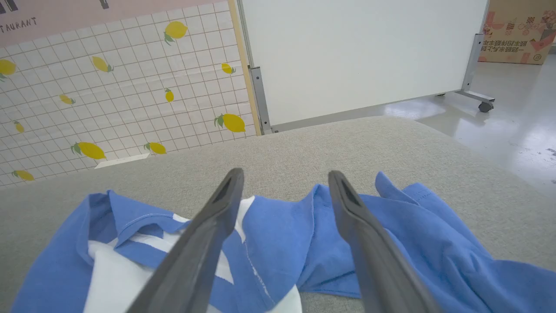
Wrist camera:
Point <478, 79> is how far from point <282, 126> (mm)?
1509 millimetres or so.
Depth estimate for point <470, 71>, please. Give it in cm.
Close to 111.7 centimetres.
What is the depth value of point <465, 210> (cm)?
21.0 centimetres from the camera.
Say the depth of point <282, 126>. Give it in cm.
It's 111.4 centimetres away.
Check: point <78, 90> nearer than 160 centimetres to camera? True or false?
true
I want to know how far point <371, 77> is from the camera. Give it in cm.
I'd say 105.9 centimetres.
